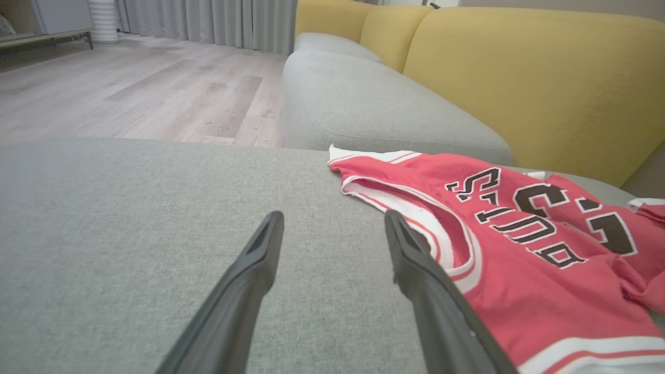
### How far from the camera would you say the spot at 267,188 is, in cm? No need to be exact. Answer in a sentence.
The spot at 267,188 lies at roughly 26 cm from the camera.

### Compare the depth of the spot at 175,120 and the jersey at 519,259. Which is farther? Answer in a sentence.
Measured from the camera, the farther of the spot at 175,120 and the jersey at 519,259 is the spot at 175,120.

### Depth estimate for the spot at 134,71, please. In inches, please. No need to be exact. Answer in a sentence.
Seen from the camera, the spot at 134,71 lies at a depth of 67 in.

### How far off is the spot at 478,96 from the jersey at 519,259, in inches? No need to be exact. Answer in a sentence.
The direct distance between the jersey at 519,259 and the spot at 478,96 works out to 34 in.

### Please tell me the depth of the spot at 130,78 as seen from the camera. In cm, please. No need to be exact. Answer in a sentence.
The distance between the lens and the spot at 130,78 is 157 cm.

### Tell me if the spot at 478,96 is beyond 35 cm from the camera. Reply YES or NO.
YES

